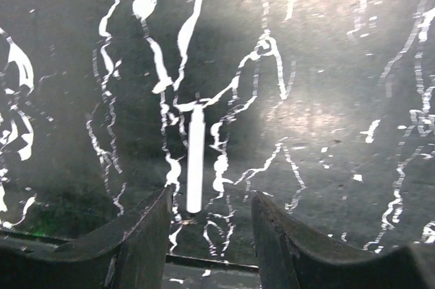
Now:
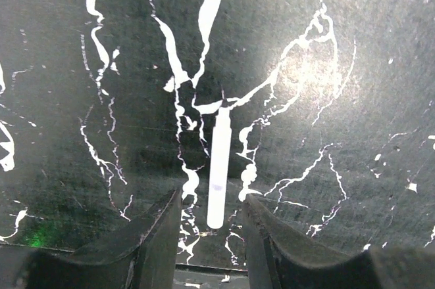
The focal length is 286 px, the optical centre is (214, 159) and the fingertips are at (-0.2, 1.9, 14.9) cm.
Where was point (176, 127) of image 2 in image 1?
[161, 123]
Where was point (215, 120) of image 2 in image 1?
[191, 117]
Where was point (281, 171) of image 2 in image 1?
[247, 161]
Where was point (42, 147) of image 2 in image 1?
[55, 139]
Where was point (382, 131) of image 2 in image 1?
[323, 126]
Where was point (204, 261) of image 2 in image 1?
[186, 251]
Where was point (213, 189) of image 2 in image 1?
[191, 177]
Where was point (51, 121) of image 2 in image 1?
[64, 117]
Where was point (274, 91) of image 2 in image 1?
[236, 93]
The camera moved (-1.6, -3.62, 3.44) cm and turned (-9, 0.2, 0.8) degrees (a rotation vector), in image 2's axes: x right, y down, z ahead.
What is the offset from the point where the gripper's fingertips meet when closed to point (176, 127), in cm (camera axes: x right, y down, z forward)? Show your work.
In image 1: (161, 123)
Lens distortion: small
Corrected for the turn = (161, 123) rotated by (9, -0.2, -0.8) degrees = (157, 77)
Parallax in y = 77 − 127 = -50 px
Pixels from centre = 77 − 159 = -82 px
Depth = (focal length × move down − pixels from centre × move ahead) ÷ parallax = (286 × (-3.62) − (-82) × 3.44) ÷ (-50) = (-1035.32 − (-282.08)) ÷ (-50) = -753.24 ÷ (-50) = 15.1 cm
Right of the camera = (x − centre x) × depth ÷ focal length = (176 − 214) × 15.1 ÷ 286 = -2.0 cm
Down from the camera = (y − centre y) × depth ÷ focal length = (127 − 159) × 15.1 ÷ 286 = -1.7 cm
Offset = (right, down, depth) − fingertips = (-2.0, -1.7, 15.1) − (-0.2, 1.9, 14.9) = (-1.8, -3.6, 0.2) cm
Between the fingers? no
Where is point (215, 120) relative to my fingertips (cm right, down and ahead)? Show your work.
In image 1: (191, 117)
Lens distortion: small
Corrected for the turn = (191, 117) rotated by (9, -0.2, -0.8) degrees = (188, 70)
Parallax in y = 70 − 120 = -50 px
Pixels from centre = 70 − 159 = -89 px
Depth = (focal length × move down − pixels from centre × move ahead) ÷ parallax = (286 × (-3.62) − (-89) × 3.44) ÷ (-50) = (-1035.32 − (-306.16)) ÷ (-50) = -729.16 ÷ (-50) = 14.6 cm
Right of the camera = (x − centre x) × depth ÷ focal length = (215 − 214) × 14.6 ÷ 286 = 0.1 cm
Down from the camera = (y − centre y) × depth ÷ focal length = (120 − 159) × 14.6 ÷ 286 = -2.0 cm
Offset = (right, down, depth) − fingertips = (0.1, -2.0, 14.6) − (-0.2, 1.9, 14.9) = (0.3, -3.9, -0.3) cm
Between the fingers? no
